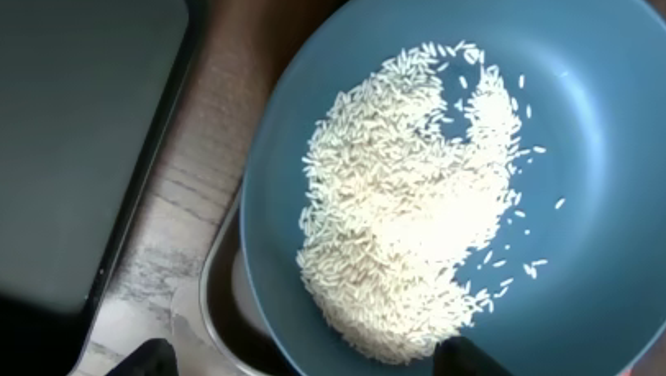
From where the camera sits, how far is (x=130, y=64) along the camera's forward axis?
0.23m

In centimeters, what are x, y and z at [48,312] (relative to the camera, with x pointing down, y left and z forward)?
(5.8, 13.1, 24.0)

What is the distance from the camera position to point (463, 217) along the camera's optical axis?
0.854 feet

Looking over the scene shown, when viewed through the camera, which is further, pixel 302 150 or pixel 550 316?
pixel 550 316

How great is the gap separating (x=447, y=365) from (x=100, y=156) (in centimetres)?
19.0

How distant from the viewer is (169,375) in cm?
9.1

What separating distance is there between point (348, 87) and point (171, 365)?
6.63 inches

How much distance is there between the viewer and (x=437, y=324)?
268mm

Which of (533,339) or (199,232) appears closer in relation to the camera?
(199,232)

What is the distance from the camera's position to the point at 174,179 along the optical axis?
240mm

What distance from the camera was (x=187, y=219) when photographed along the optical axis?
0.24 meters

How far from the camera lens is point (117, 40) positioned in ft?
0.73

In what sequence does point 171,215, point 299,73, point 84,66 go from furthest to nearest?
point 171,215 → point 84,66 → point 299,73

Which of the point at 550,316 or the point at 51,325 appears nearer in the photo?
the point at 51,325

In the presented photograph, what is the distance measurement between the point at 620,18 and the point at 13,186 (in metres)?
0.27

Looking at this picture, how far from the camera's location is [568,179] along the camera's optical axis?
0.880 feet

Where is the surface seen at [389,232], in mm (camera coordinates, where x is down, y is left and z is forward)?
(21, -26, 253)

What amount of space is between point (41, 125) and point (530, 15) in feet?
0.71

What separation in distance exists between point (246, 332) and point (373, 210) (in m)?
0.09

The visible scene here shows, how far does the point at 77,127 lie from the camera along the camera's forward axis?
226mm

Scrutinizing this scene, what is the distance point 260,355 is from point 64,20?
0.18m

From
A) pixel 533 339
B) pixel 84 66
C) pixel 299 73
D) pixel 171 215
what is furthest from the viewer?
pixel 533 339

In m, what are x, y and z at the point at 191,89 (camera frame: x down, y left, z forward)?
(-0.044, 0.063, 0.233)
